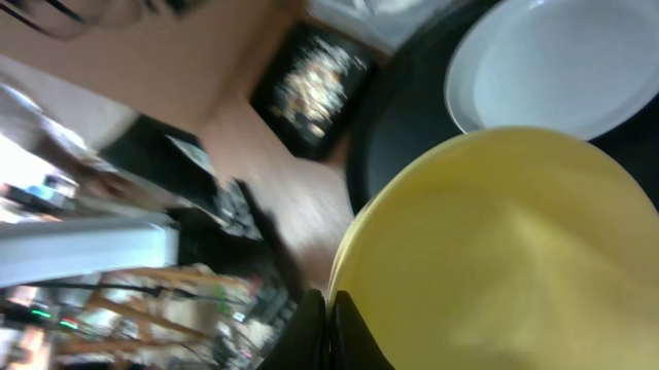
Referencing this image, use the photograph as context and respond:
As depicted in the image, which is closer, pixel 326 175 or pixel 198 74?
pixel 326 175

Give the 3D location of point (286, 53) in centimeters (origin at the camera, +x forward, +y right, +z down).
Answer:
(64.9, -7.7, -25.3)

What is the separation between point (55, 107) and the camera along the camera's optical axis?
34.51 inches

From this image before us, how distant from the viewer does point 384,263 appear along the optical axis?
0.119m

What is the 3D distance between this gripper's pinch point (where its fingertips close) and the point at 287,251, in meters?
0.432

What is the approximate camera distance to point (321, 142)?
0.482 m

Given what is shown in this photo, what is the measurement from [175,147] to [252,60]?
1.619ft

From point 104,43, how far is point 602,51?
0.848m

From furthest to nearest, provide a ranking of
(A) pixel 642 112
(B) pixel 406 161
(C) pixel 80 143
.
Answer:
1. (C) pixel 80 143
2. (B) pixel 406 161
3. (A) pixel 642 112

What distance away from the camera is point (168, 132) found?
42.37 inches

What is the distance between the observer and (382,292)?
119 millimetres

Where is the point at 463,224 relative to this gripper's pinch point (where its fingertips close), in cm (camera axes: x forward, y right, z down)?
(3.1, 5.2, -1.9)

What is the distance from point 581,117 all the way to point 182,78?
812 mm

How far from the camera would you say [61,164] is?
114.2 cm

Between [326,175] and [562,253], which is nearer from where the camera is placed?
[562,253]

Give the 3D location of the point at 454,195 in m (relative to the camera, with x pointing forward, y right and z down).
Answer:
(0.124, 0.048, 0.004)

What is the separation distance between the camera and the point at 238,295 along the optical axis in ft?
1.605

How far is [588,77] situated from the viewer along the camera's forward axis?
302mm

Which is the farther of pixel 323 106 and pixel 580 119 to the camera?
pixel 323 106

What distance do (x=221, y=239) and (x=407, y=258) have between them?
371mm

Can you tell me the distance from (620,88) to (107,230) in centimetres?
52.0

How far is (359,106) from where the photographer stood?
47.6 centimetres

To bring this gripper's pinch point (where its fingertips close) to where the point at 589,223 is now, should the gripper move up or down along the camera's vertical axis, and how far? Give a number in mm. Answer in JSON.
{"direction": "up", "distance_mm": 20}

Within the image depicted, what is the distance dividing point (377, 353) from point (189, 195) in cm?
126.4

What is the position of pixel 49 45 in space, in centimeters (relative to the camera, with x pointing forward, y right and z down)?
(66.7, -55.8, -27.9)

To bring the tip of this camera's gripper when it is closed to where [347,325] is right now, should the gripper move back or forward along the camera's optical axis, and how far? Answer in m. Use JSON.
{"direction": "back", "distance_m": 0.024}

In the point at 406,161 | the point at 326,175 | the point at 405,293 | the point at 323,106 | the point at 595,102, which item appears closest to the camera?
the point at 405,293
